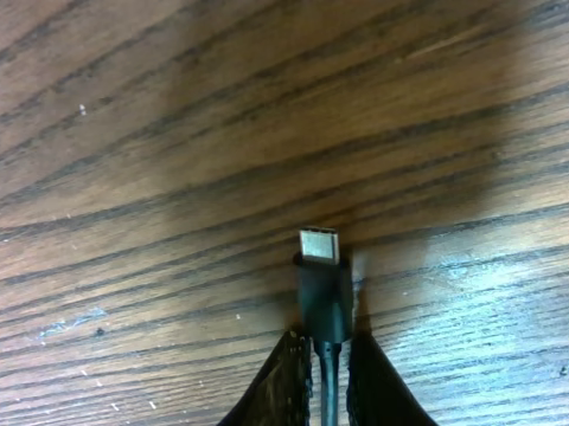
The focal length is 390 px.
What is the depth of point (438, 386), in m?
0.100
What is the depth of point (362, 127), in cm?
7.2
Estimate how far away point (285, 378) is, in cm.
6.9
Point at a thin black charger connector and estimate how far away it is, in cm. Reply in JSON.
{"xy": [325, 288], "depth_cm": 8.2}
